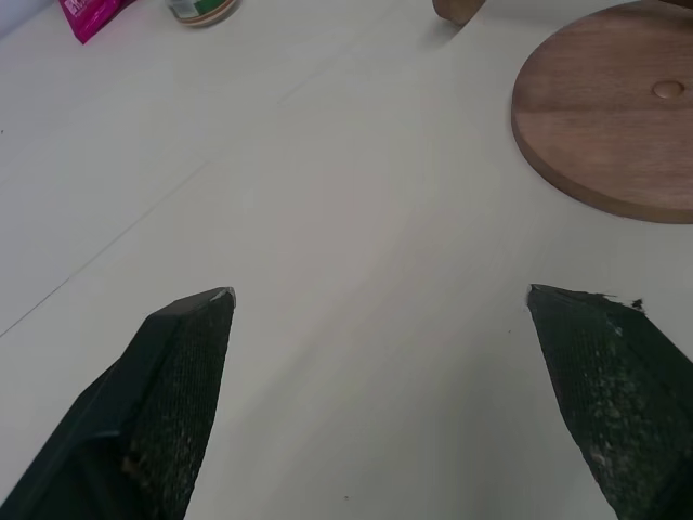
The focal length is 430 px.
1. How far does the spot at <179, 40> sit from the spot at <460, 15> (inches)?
~9.5 inches
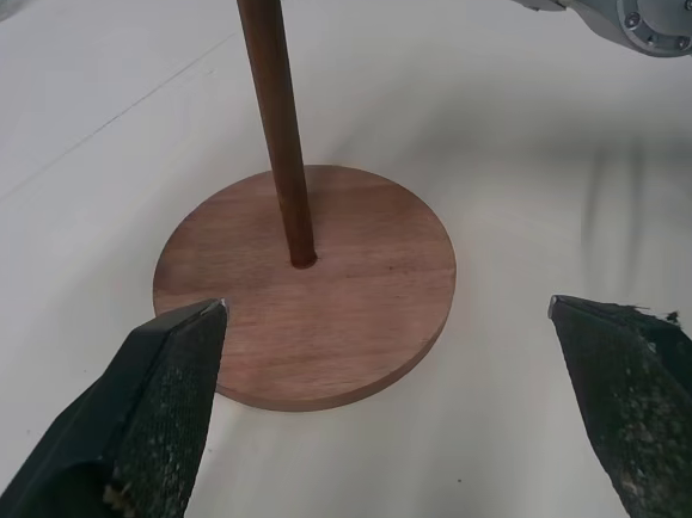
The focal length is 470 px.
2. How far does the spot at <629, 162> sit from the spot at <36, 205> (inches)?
~13.2 inches
